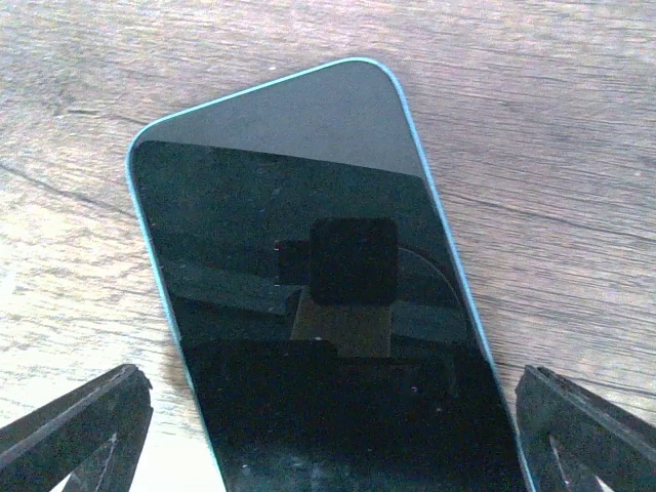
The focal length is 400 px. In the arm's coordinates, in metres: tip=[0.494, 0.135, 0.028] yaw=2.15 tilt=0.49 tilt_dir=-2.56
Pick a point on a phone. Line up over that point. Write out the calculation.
Phone: pixel (326, 327)
Going straight down, the gripper lands at: (332, 386)
Gap right in the image ≈ -0.002 m
Gap up in the image ≈ 0.014 m
Image right, in the arm's axes = (cos(yaw), sin(yaw)) = (cos(2.15), sin(2.15)) = (-0.547, 0.837)
Image up, in the arm's axes = (-sin(yaw), cos(yaw)) = (-0.837, -0.547)
Move = gap right · image right + gap up · image up = -0.002 · (-0.547, 0.837) + 0.014 · (-0.837, -0.547) = (-0.011, -0.009) m
Target = tip + move = (0.494, 0.135) + (-0.011, -0.009) = (0.483, 0.126) m
Distance to move = √((-0.011)² + (-0.009)²) = 0.014 m
Already lined up (within 0.02 m)? 0.014 < 0.02, so yes
